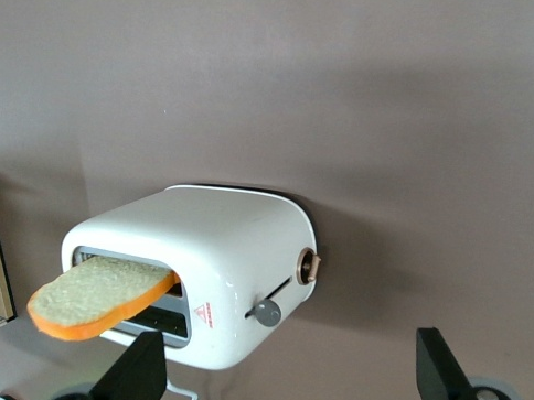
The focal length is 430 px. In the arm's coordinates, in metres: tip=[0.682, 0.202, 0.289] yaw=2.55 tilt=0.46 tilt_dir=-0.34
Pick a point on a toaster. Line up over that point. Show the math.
Toaster: pixel (219, 246)
Where the gripper would land: (443, 167)
Offset right in the picture ~ -0.159 m
Offset up in the picture ~ -0.052 m
Picture right, in the arm's axes = (cos(yaw), sin(yaw)) = (cos(2.55), sin(2.55)) = (-0.830, 0.558)
Picture up, in the arm's axes = (-sin(yaw), cos(yaw)) = (-0.558, -0.830)
Move = offset right * picture right + offset up * picture up = -0.159 * (-0.830, 0.558) + (-0.052) * (-0.558, -0.830) = (0.161, -0.046) m
Goal = tip + move = (0.682, 0.202) + (0.161, -0.046) = (0.843, 0.156) m
Length of the move = sqrt(0.161**2 + (-0.046)**2) = 0.167 m
Lined up before the move (within 0.02 m)? 0.167 >= 0.02, so no
